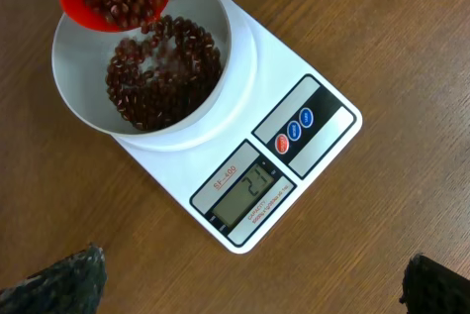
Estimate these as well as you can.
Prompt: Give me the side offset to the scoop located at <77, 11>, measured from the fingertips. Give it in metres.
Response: 0.098 metres to the left

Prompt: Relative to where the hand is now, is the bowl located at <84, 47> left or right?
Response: left

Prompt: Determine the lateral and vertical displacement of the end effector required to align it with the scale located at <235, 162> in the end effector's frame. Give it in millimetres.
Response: 18 millimetres to the left, 44 millimetres down

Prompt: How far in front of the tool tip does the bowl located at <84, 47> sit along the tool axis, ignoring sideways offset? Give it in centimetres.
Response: 17.0 centimetres

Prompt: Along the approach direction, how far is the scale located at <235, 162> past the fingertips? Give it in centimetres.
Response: 15.6 centimetres

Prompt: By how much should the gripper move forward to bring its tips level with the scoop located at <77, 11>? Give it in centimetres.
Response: 11.9 centimetres

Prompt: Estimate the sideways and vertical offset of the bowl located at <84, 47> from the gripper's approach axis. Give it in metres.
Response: 0.126 metres to the left, 0.042 metres up

